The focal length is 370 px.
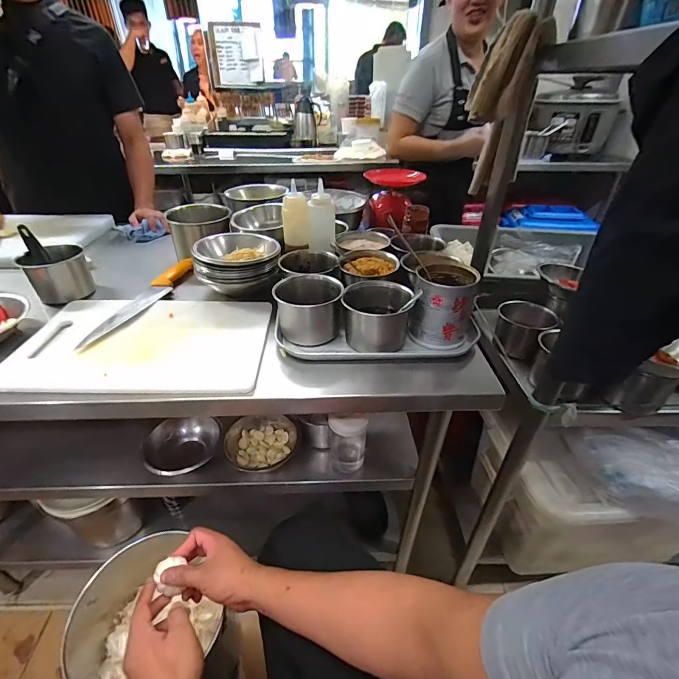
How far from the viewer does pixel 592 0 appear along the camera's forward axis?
62.4 cm

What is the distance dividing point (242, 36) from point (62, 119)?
1508 millimetres

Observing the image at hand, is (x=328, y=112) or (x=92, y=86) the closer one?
(x=92, y=86)

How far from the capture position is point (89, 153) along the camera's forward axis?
109.3 cm

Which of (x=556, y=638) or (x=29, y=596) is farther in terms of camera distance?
(x=29, y=596)

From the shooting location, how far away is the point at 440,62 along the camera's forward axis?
1191 mm

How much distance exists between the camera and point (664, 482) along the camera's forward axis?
2.310ft

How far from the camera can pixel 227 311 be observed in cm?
70.8

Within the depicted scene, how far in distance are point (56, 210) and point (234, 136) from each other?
1.390 m

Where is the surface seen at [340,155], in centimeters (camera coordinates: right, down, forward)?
(0.2, -98.6, 199.8)

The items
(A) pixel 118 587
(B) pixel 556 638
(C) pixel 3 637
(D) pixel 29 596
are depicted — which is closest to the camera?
(B) pixel 556 638

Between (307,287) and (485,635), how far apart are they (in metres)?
0.515

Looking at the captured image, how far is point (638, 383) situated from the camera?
64.0 cm

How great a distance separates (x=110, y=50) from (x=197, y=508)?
138.2 centimetres

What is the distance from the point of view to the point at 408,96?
123.7 cm

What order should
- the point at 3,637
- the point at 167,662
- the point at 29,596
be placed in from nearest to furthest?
the point at 167,662
the point at 3,637
the point at 29,596

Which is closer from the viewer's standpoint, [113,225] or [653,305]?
[653,305]

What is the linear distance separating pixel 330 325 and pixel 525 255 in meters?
0.997

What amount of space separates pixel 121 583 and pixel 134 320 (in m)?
0.576

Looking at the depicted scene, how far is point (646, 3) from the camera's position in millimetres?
540

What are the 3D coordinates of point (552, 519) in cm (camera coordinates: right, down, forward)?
(42.8, 36.3, 74.0)

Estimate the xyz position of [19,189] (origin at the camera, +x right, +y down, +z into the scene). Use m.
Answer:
(-0.995, -0.465, 1.119)

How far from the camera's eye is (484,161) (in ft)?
2.801
